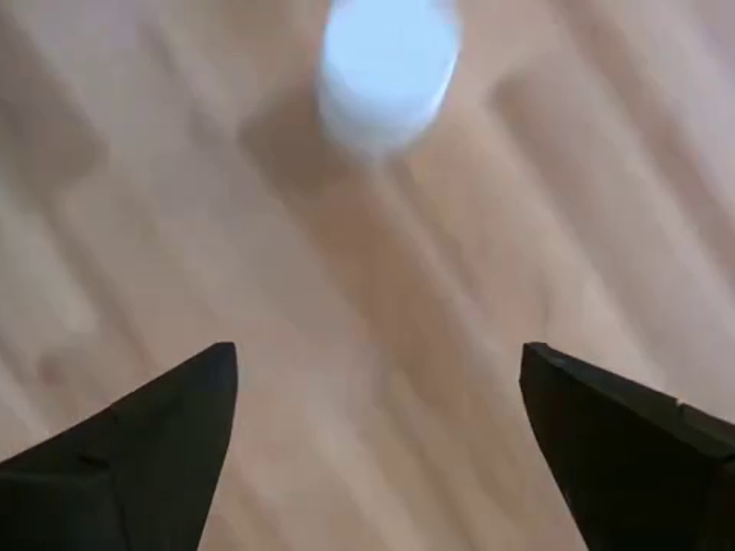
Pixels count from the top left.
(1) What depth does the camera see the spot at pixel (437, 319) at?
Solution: About 21.0 centimetres.
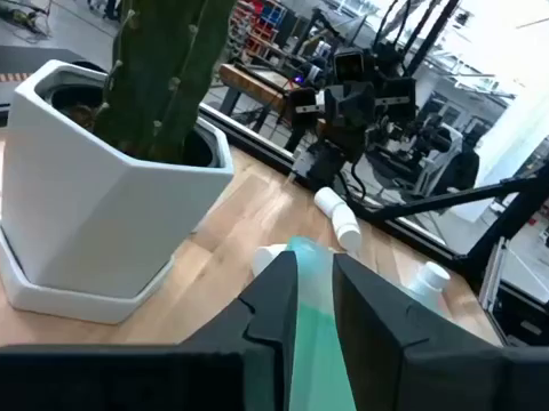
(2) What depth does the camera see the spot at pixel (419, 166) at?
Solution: About 309.4 centimetres.
